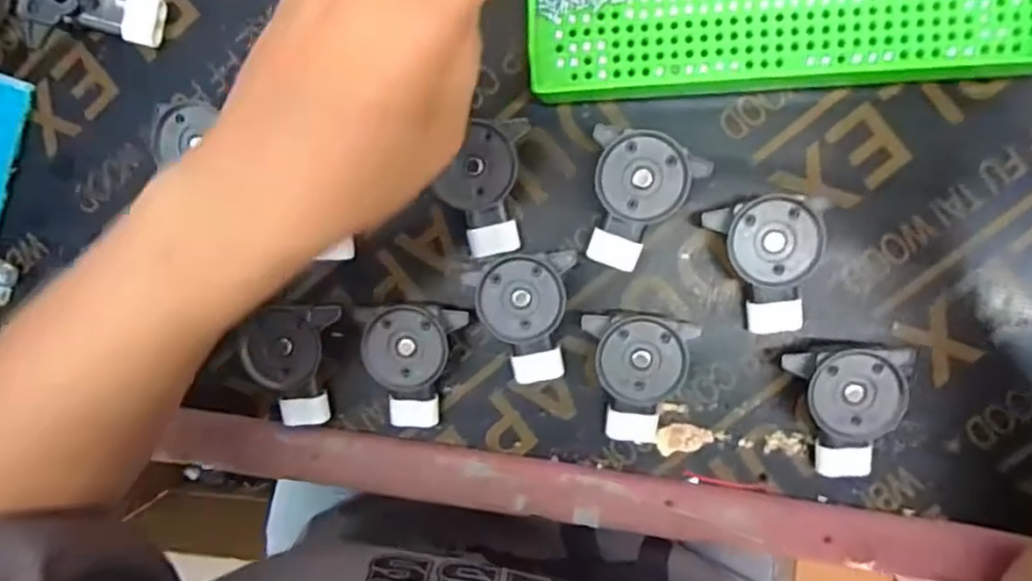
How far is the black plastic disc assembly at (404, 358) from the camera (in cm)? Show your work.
Opposite edges: (411, 304), (411, 428)
Actual span ≈ 6.4 cm
Apparent span = 428 − 304 = 124 px
Focal length ≈ 670 px
Depth = focal length × actual span ÷ apparent span = 670 × 6.4 ÷ 124 = 34.6 cm
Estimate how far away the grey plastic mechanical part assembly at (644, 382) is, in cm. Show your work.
Opposite edges: (641, 314), (641, 443)
Actual span ≈ 6.5 cm
Apparent span = 443 − 314 = 129 px
Depth = focal length × actual span ÷ apparent span = 670 × 6.5 ÷ 129 = 33.8 cm
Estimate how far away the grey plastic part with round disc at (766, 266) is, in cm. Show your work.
Opposite edges: (763, 195), (763, 334)
Actual span ≈ 6.8 cm
Apparent span = 334 − 195 = 139 px
Depth = focal length × actual span ÷ apparent span = 670 × 6.8 ÷ 139 = 32.8 cm
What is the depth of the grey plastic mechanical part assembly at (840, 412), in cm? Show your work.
Opposite edges: (780, 364), (913, 364)
Actual span ≈ 6.5 cm
Apparent span = 913 − 780 = 133 px
Depth = focal length × actual span ÷ apparent span = 670 × 6.5 ÷ 133 = 32.7 cm
